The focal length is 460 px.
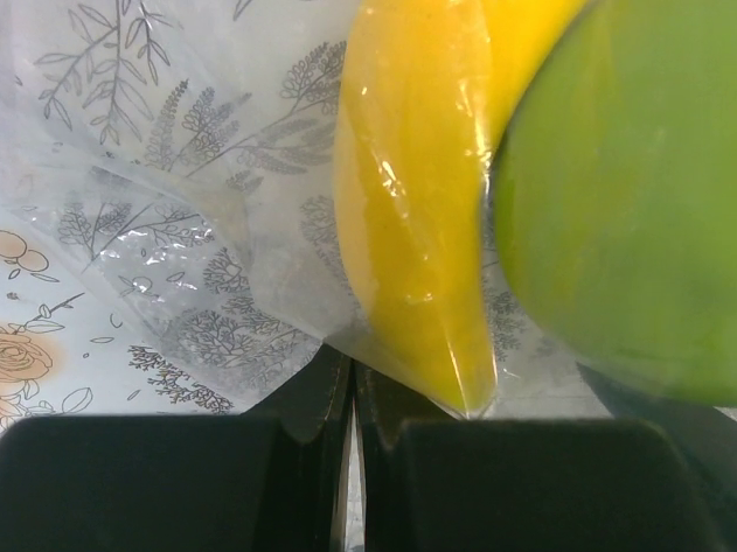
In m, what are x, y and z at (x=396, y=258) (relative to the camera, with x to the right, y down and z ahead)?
(0.007, -0.004, 0.117)

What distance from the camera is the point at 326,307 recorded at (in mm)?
154

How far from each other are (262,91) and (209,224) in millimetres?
41

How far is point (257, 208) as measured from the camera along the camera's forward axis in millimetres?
127

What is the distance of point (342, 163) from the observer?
11.4 cm

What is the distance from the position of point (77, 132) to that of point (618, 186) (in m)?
0.133

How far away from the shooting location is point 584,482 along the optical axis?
0.097 ft

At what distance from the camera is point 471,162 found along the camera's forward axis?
11.2 cm

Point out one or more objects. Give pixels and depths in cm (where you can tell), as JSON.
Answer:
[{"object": "green round fruit", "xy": [624, 208]}, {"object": "yellow banana", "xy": [414, 231], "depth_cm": 11.5}]

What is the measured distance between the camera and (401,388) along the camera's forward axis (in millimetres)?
91

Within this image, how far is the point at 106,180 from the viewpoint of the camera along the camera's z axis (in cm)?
11.7

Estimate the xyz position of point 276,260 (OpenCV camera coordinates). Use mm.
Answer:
(-28, -5, 139)

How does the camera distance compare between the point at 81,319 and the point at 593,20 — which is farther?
the point at 81,319

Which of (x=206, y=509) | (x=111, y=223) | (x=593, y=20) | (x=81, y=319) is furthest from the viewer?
(x=81, y=319)

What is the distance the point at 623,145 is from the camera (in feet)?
0.364

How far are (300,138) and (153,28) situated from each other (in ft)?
0.127

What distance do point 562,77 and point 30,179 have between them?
13.3 centimetres

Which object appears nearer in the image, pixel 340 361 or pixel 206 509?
pixel 206 509
